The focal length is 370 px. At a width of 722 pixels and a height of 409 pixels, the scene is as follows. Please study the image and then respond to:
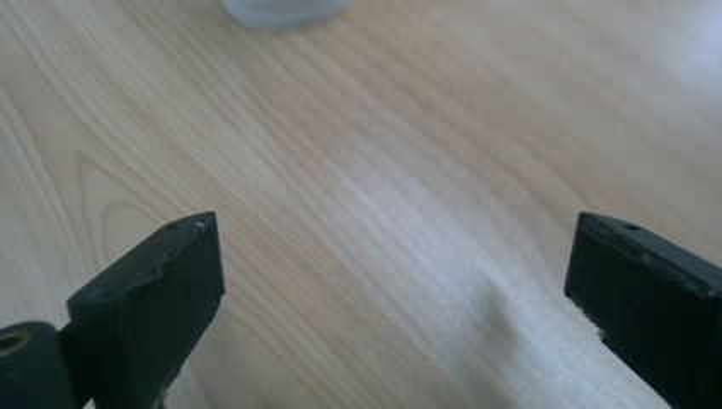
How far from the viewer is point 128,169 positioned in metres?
0.149

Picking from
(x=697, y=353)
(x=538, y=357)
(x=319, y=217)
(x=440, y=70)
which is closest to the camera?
(x=697, y=353)

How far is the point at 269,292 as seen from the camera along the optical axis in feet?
0.418

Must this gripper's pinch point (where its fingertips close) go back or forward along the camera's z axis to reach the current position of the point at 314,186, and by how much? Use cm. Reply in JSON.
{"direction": "forward", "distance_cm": 3.1}

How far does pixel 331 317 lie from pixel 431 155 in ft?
0.238

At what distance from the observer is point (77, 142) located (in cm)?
15.6

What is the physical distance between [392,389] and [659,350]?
7.1 cm

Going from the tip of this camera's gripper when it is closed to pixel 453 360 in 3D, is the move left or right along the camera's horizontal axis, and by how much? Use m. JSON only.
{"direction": "right", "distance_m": 0.021}

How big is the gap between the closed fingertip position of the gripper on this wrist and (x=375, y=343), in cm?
3.7

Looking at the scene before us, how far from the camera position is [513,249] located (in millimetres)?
130

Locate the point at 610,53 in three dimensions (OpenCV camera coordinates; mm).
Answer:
(112, -68, 164)

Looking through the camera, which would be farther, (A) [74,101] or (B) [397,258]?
(A) [74,101]

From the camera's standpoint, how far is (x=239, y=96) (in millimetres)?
162

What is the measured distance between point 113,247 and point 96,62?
0.098m

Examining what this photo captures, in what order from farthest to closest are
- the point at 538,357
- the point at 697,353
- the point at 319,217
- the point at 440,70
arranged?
the point at 440,70
the point at 319,217
the point at 538,357
the point at 697,353

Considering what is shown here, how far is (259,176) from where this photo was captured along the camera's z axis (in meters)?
0.146

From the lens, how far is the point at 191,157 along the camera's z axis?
15.0 cm

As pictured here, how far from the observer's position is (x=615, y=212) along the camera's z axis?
134 mm

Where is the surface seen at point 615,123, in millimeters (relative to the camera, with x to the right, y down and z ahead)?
(104, -33, 149)

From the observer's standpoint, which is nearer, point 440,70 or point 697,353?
point 697,353

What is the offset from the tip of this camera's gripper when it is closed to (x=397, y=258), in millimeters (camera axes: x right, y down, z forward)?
(4, 10, 18)

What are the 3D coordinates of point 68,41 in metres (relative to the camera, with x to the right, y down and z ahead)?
(-0.142, -0.080, 0.180)

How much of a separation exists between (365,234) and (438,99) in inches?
2.67

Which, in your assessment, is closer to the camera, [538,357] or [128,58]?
[538,357]

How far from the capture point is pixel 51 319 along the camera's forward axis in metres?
0.127

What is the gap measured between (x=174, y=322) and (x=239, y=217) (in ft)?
0.235

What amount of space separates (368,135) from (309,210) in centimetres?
4.0
